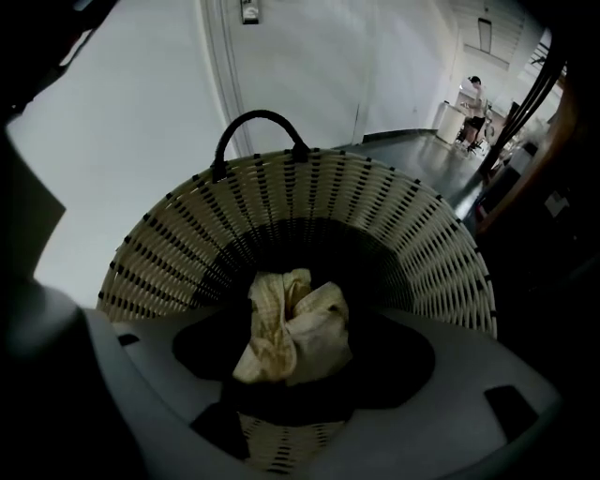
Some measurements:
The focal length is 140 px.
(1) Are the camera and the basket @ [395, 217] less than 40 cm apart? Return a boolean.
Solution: True
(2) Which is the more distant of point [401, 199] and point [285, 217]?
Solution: Point [285, 217].
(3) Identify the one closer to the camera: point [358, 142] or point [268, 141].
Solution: Point [268, 141].
